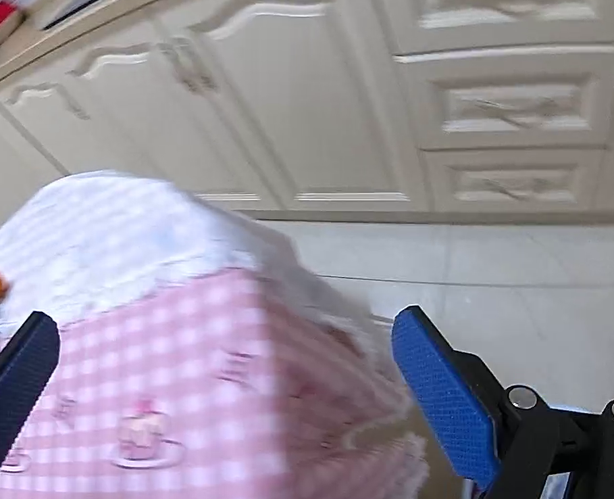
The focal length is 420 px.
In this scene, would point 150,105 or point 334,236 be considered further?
point 334,236

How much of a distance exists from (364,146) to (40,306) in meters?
0.685

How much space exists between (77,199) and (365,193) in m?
0.703

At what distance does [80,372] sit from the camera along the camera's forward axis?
0.286 m

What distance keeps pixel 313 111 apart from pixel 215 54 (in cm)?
22.0

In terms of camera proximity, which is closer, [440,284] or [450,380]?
[450,380]

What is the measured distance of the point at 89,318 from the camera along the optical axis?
0.313 metres

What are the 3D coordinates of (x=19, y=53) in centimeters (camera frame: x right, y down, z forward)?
(-72.7, -49.5, 79.6)

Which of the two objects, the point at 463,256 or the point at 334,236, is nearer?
the point at 463,256

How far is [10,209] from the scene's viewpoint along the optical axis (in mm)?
1122

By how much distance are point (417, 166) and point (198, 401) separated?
73.5 cm

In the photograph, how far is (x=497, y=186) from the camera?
84.4 cm

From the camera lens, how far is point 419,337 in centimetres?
10.7

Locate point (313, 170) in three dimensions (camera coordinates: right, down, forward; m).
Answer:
(0.017, -0.184, 0.963)

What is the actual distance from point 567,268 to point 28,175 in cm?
162.8

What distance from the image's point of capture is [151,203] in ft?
1.190

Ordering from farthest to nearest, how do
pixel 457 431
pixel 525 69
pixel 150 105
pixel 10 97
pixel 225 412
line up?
pixel 10 97 → pixel 150 105 → pixel 525 69 → pixel 225 412 → pixel 457 431

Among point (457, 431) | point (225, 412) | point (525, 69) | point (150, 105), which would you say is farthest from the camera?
point (150, 105)

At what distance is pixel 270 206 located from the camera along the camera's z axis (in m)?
1.163

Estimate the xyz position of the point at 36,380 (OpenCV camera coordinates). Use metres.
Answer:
(-0.066, 0.036, 0.085)

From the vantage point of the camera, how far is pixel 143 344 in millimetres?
281

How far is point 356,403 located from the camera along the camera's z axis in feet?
1.201

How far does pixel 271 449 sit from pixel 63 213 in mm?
359
